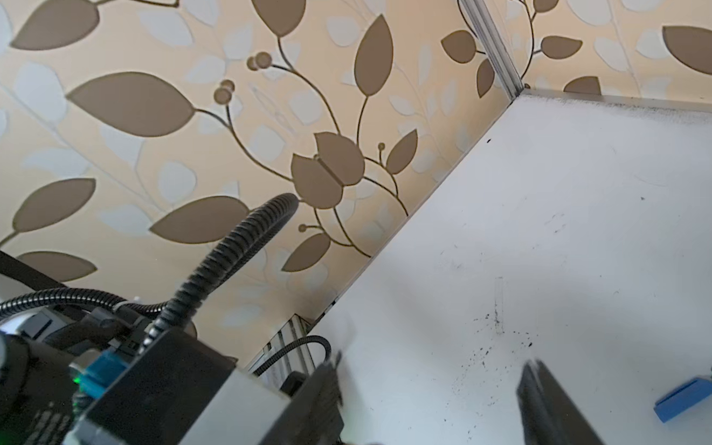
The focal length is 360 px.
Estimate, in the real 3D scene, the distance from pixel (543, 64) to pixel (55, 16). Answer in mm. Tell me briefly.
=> Straight line: 843 millimetres.
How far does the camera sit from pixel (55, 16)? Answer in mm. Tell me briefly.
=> 575 millimetres or so.
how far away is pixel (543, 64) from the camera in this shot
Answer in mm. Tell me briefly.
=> 711 millimetres, roughly.
